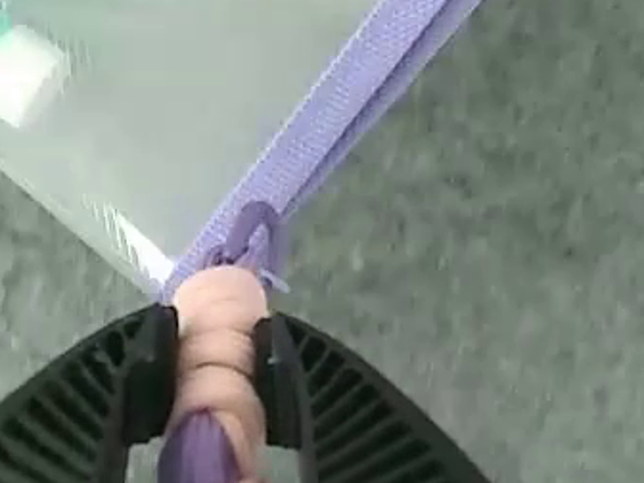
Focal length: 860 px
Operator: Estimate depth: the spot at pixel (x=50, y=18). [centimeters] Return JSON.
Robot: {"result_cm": 20.4}
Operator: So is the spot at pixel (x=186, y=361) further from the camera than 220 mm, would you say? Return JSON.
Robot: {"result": false}
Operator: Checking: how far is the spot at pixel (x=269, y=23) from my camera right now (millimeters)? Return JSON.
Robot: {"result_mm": 219}
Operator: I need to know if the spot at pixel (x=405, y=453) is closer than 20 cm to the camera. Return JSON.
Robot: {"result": true}
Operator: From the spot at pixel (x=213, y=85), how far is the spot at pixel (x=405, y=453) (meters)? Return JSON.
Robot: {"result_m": 0.144}
